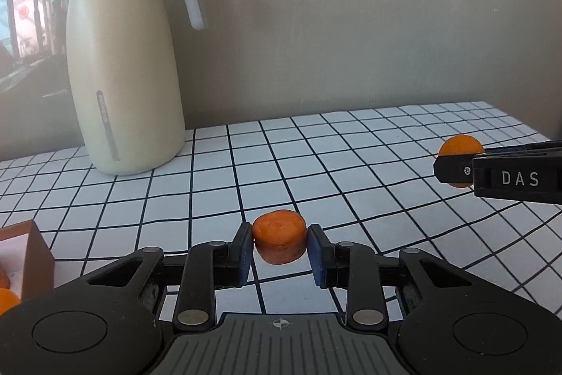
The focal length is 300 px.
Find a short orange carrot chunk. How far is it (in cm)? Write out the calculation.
Location: (279, 236)
Endpoints: (274, 210), (287, 263)
Span in pixels = √((287 - 274)² + (263 - 210)²) = 55 px
Real span ≈ 2.6 cm
Distance = focal length × real span / span in pixels = 300 × 2.6 / 55 = 14.2 cm
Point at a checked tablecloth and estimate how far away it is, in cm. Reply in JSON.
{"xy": [361, 171], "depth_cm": 31.2}
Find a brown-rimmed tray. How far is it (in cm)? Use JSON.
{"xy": [35, 256], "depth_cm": 15.5}
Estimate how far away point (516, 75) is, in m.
0.54
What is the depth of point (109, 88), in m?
0.26
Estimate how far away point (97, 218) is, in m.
0.25
